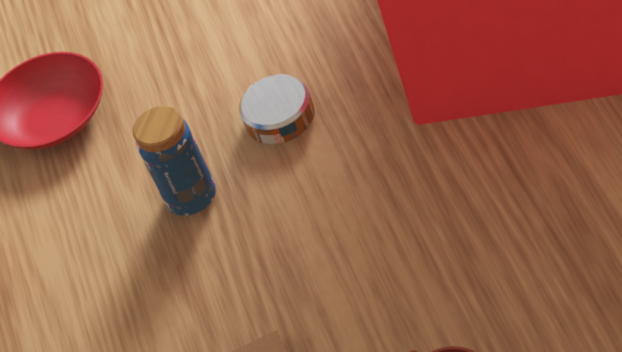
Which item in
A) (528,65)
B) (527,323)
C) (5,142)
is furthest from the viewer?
(5,142)

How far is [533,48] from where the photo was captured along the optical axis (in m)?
1.802

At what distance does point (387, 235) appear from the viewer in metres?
1.811

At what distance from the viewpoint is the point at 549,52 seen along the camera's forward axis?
5.925 feet

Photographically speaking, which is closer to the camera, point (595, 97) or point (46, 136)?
point (595, 97)

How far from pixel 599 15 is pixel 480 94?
172mm

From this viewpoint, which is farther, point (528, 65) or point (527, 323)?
point (528, 65)

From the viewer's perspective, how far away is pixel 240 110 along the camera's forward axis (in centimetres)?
193.9

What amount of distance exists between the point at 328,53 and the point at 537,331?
0.490 m

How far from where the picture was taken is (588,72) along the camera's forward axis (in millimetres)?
1829

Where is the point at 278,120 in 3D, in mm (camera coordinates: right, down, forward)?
(-38, -64, 1910)

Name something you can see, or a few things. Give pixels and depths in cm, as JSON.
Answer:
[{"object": "jar", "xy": [174, 160], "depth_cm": 182.1}, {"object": "can", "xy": [276, 109], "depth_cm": 192.2}]

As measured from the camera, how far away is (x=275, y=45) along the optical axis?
6.692ft

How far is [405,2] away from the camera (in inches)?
68.92

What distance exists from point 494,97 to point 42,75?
0.586 meters

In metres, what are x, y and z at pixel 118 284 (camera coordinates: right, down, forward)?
(-0.216, 0.122, 1.860)

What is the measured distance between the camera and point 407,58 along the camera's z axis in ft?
5.958

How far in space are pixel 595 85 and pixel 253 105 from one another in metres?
0.394
